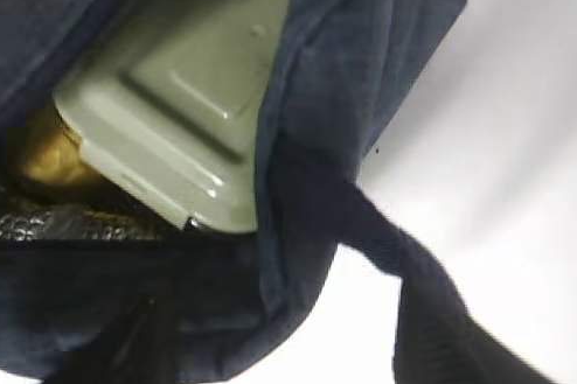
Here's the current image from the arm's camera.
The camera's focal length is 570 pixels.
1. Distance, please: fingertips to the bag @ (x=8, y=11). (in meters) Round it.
0.09
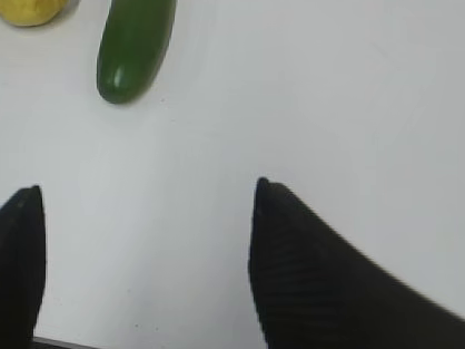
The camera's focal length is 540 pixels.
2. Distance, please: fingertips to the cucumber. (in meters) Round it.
0.28
